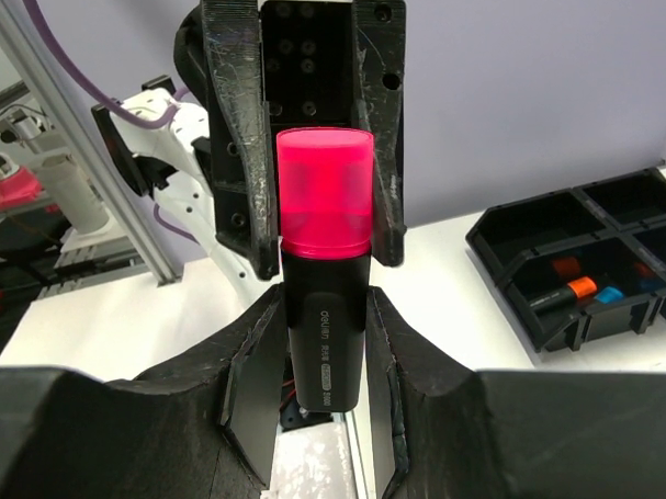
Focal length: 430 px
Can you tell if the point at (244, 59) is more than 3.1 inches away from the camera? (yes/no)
Yes.
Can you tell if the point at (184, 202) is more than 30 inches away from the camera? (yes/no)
No.
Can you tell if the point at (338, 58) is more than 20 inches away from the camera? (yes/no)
No.
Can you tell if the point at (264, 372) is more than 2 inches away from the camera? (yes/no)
Yes.
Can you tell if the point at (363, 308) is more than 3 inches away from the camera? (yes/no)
Yes.
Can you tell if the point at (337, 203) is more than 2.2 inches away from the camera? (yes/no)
Yes.
